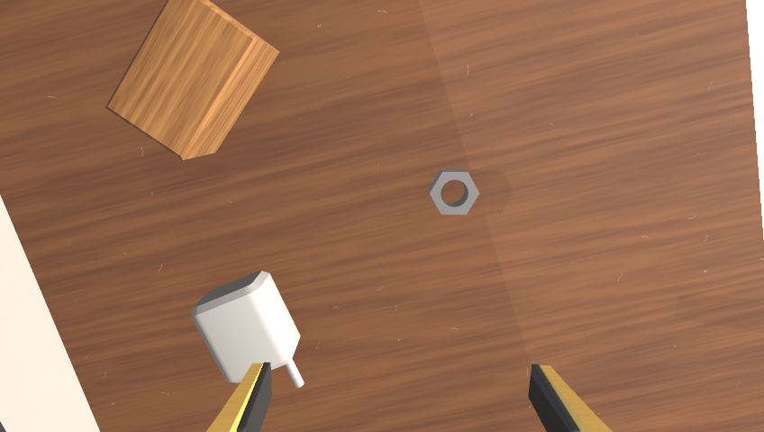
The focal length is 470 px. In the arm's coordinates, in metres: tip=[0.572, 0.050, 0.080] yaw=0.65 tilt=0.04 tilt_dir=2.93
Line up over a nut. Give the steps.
Nut: at (461, 202)
Where the gripper would land: (393, 271)
Error right in the picture ≈ 0.029 m
Error up in the picture ≈ 0.035 m
Picture right, in the arm's axes = (cos(yaw), sin(yaw)) = (cos(0.65), sin(0.65)) = (0.796, 0.605)
Picture up, in the arm's axes = (-sin(yaw), cos(yaw)) = (-0.605, 0.796)
Move = error right × picture right + error up × picture up = 0.029 × (0.796, 0.605) + 0.035 × (-0.605, 0.796) = (0.002, 0.045) m
New position = tip + move = (0.572, 0.050) + (0.002, 0.045) = (0.574, 0.095) m
Distance to move = √(0.002² + 0.045²) = 0.045 m
Lined up to begin with (within 0.02 m)? 0.045 ≥ 0.02, so no
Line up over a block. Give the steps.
Block: at (191, 77)
Where the gripper would land: (393, 271)
Error right in the picture ≈ -0.076 m
Error up in the picture ≈ 0.084 m
Picture right, in the arm's axes = (cos(yaw), sin(yaw)) = (cos(0.65), sin(0.65)) = (0.796, 0.605)
Picture up, in the arm's axes = (-sin(yaw), cos(yaw)) = (-0.605, 0.796)
Move = error right × picture right + error up × picture up = -0.076 × (0.796, 0.605) + 0.084 × (-0.605, 0.796) = (-0.111, 0.021) m
New position = tip + move = (0.572, 0.050) + (-0.111, 0.021) = (0.461, 0.071) m
Distance to move = √((-0.111)² + 0.021²) = 0.113 m
Lined up to begin with (within 0.02 m)? 0.113 ≥ 0.02, so no
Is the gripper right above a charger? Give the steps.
Charger: at (248, 327)
Where the gripper would land: (393, 271)
Error right in the picture ≈ -0.063 m
Error up in the picture ≈ -0.019 m
Picture right, in the arm's axes = (cos(yaw), sin(yaw)) = (cos(0.65), sin(0.65)) = (0.796, 0.605)
Picture up, in the arm's axes = (-sin(yaw), cos(yaw)) = (-0.605, 0.796)
Move = error right × picture right + error up × picture up = -0.063 × (0.796, 0.605) + (-0.019) × (-0.605, 0.796) = (-0.039, -0.053) m
New position = tip + move = (0.572, 0.050) + (-0.039, -0.053) = (0.533, -0.003) m
Distance to move = √((-0.039)² + (-0.053)²) = 0.066 m
Lined up (within 0.02 m)? 0.066 ≥ 0.02, so no
